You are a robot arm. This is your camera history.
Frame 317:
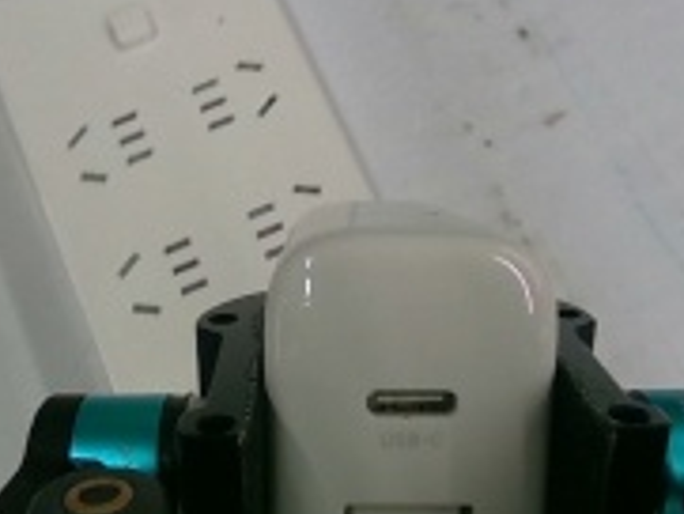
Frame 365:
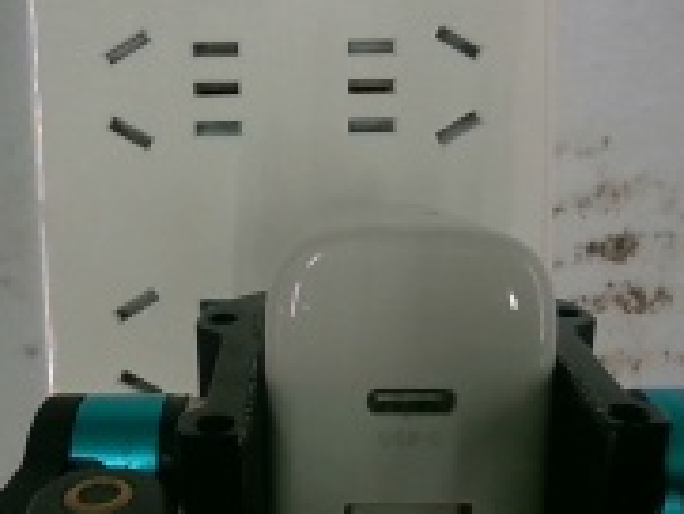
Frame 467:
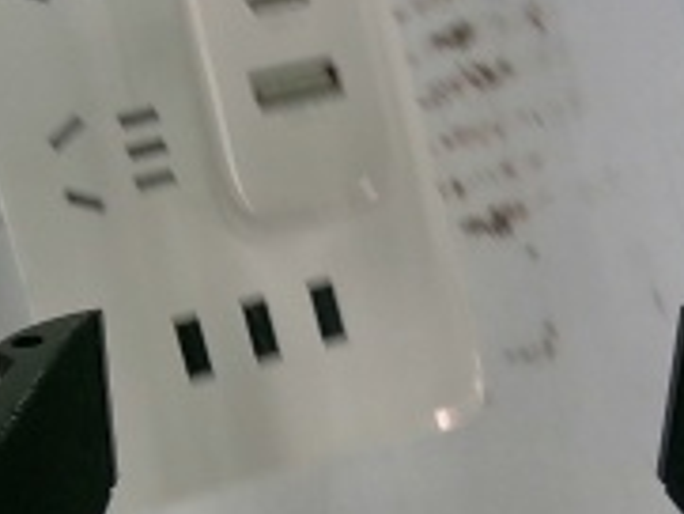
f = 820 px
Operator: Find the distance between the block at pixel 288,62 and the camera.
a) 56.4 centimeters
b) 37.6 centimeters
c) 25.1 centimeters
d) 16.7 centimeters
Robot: d
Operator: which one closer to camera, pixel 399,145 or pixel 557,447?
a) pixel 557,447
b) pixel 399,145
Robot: b
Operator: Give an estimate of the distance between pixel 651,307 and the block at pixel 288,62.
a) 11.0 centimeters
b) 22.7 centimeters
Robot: a
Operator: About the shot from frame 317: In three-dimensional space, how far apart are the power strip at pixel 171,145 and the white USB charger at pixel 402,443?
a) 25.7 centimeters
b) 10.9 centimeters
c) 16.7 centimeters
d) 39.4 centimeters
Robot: c
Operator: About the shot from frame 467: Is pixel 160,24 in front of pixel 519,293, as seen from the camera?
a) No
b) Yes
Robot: b
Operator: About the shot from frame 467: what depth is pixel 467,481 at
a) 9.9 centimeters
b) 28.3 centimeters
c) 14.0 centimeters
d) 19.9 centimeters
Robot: d
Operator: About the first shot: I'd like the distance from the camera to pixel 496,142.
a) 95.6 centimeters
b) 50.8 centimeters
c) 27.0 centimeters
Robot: c
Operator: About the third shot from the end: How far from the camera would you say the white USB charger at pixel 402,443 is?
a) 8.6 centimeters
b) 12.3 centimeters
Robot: a
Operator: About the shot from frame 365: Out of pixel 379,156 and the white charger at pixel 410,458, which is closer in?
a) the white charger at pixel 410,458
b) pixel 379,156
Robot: a
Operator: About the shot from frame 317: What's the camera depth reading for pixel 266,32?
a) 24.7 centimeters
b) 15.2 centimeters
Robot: a
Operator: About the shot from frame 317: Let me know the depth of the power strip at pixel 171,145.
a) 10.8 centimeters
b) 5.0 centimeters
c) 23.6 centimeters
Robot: c
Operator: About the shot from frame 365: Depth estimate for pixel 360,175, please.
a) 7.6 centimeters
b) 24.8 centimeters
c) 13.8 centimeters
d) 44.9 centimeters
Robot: c
